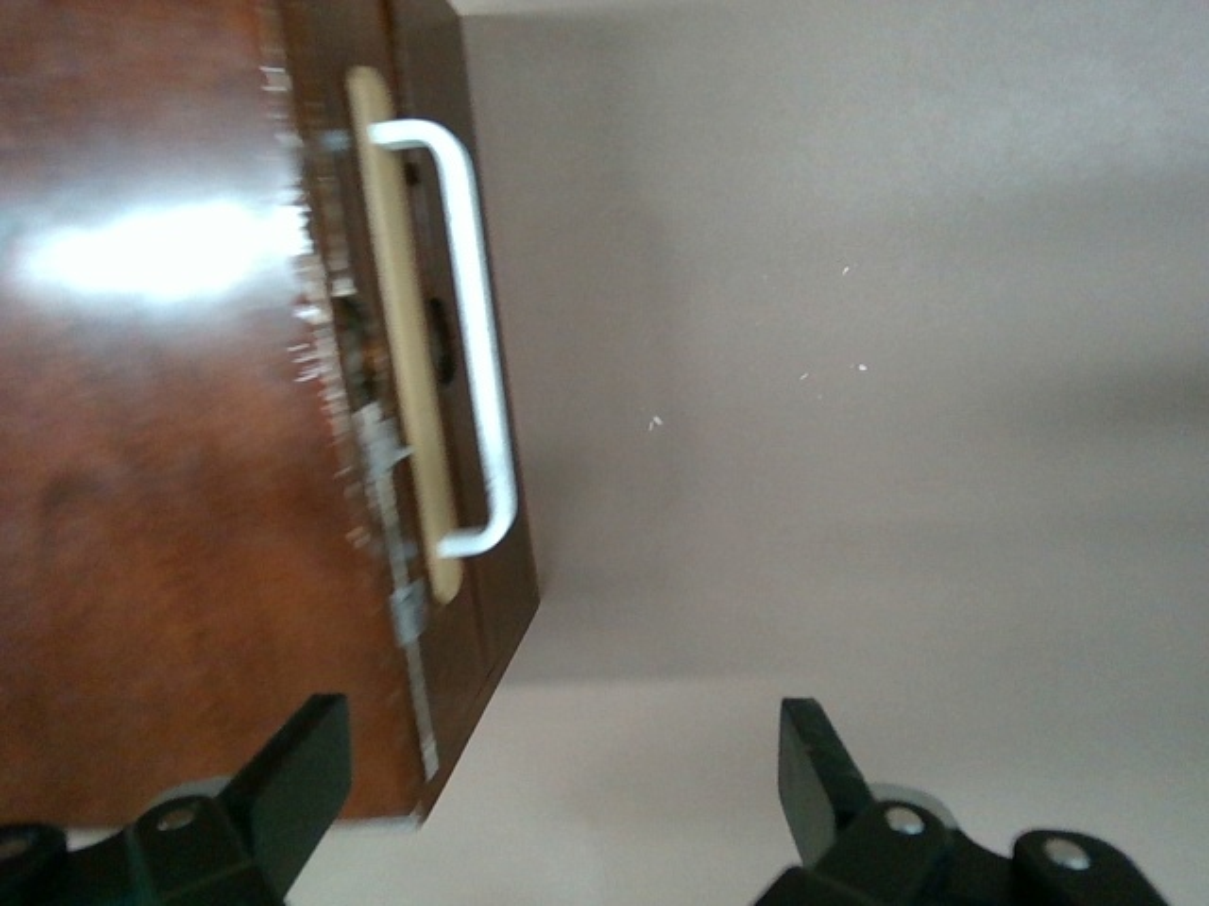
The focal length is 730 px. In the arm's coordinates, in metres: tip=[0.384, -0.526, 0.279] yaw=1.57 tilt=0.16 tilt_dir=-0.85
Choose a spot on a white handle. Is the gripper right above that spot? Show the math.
White handle: pixel (401, 133)
Going straight down, the gripper lands at: (649, 473)
Error right in the picture: about -0.078 m
Error up in the picture: about 0.162 m
Picture right, in the arm's axes = (cos(yaw), sin(yaw)) = (cos(1.57), sin(1.57)) = (0.001, 1.000)
Picture up, in the arm's axes = (-sin(yaw), cos(yaw)) = (-1.000, 0.001)
Move = error right * picture right + error up * picture up = -0.078 * (0.001, 1.000) + 0.162 * (-1.000, 0.001) = (-0.162, -0.078) m
New position = tip + move = (0.384, -0.526) + (-0.162, -0.078) = (0.222, -0.604) m
Length of the move = sqrt((-0.162)^2 + (-0.078)^2) = 0.180 m
Lined up (within 0.02 m)? 0.180 >= 0.02, so no
